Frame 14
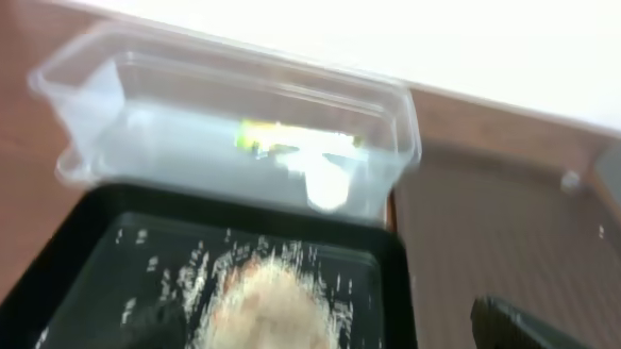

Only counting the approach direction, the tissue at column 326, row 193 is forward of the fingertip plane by 8.6 inches.
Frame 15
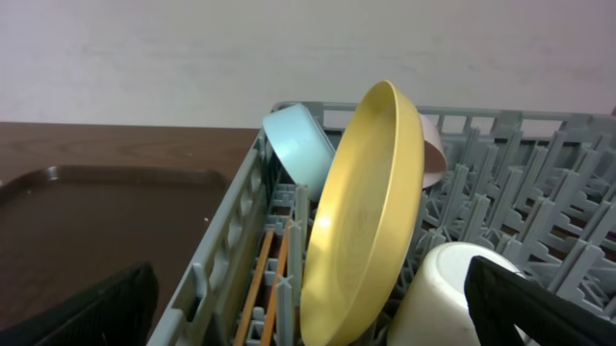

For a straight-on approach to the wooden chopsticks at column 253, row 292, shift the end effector 1.8 inches left and 5.2 inches down.
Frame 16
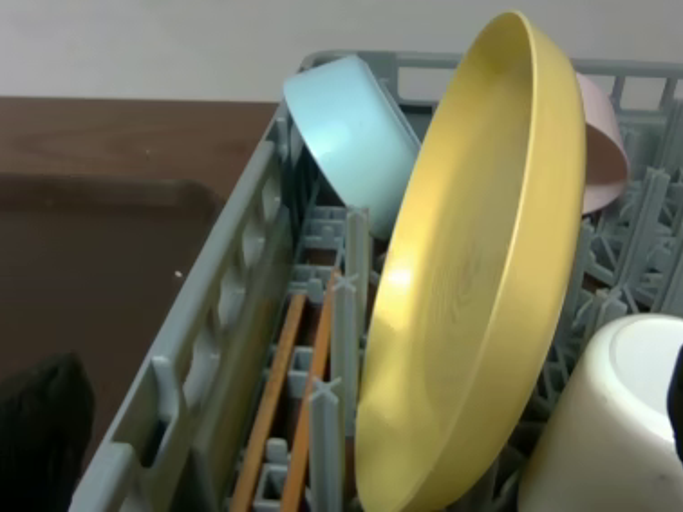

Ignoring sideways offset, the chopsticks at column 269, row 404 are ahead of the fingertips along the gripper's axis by 5.1 inches.
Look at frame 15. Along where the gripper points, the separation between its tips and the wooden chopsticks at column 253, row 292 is 5.0 inches.
